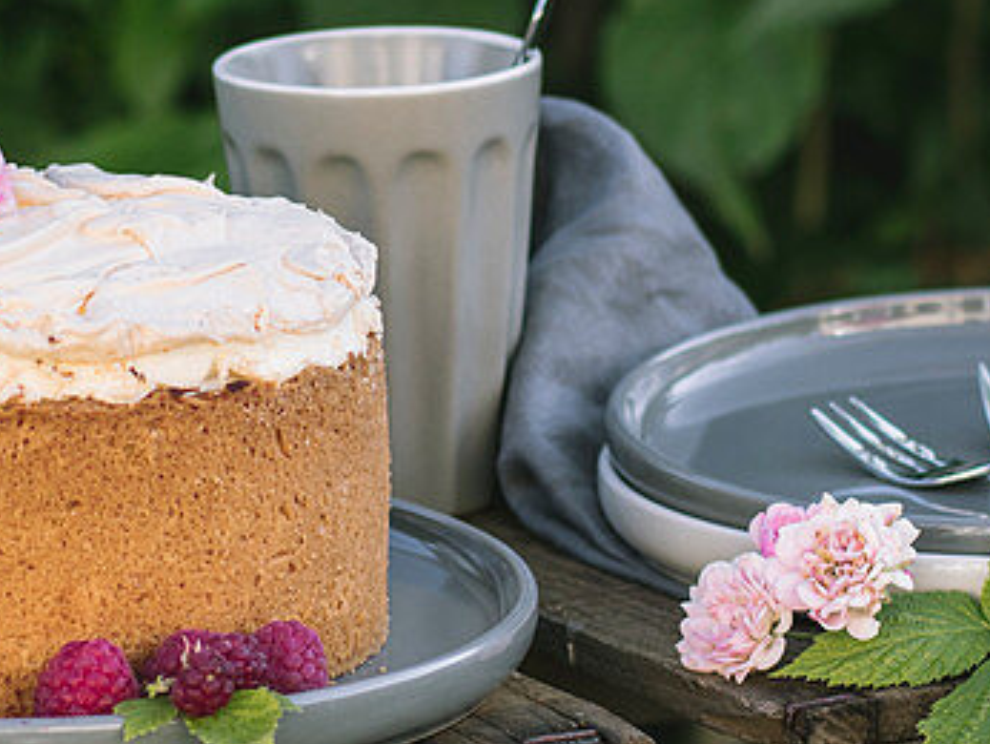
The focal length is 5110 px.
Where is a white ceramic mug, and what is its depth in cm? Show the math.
Position in the image: (416, 207)
Edge pixels: (353, 30), (490, 496)
Apparent size = √((490 - 353)² + (496 - 30)²) = 486 px
True size ≈ 13.4 cm
Distance = focal length · true size / apparent size = 5110 · 13.4 / 486 = 140.9 cm
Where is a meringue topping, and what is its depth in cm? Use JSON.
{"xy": [10, 301], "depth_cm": 116.4}
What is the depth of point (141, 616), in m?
1.184
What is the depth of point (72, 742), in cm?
114.1
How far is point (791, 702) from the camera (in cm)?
125.9
